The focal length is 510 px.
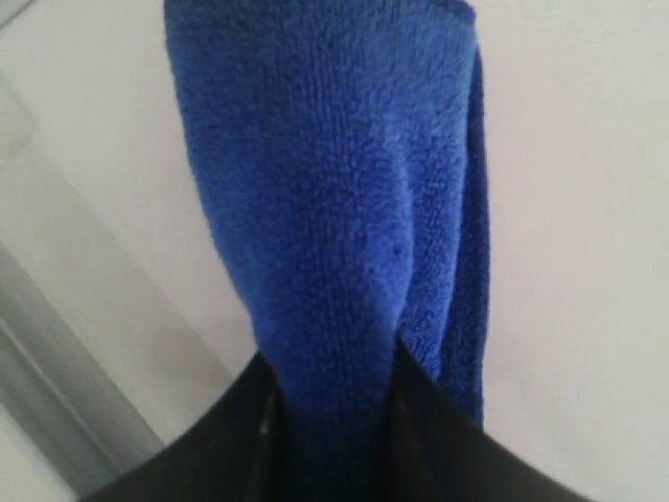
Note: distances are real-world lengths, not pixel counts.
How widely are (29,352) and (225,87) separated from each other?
10.6 centimetres

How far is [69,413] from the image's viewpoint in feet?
0.486

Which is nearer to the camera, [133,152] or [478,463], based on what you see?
[478,463]

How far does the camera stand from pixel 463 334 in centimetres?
14.1

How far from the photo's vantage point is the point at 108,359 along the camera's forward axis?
0.147m

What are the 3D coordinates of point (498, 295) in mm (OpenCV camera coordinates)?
(46, 18, 143)

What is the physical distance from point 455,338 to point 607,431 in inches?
2.04

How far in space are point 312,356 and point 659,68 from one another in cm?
12.4

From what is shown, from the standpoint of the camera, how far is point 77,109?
144mm

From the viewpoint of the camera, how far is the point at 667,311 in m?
0.144

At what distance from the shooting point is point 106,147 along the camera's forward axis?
14.4cm

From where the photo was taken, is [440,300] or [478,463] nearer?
[478,463]

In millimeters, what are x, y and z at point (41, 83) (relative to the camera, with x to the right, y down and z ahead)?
(-81, -41, 144)

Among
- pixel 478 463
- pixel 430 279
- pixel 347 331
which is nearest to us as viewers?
pixel 478 463

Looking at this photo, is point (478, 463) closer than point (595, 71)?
Yes

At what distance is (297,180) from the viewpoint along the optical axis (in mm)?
88

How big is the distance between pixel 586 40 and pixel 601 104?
18 millimetres

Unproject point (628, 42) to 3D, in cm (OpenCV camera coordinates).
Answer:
(8.0, -5.0, 14.0)

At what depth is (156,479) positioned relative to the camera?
0.060 m

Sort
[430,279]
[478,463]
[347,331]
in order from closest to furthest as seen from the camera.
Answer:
[478,463]
[347,331]
[430,279]

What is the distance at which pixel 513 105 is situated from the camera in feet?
0.465

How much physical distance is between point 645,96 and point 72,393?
17.9 centimetres
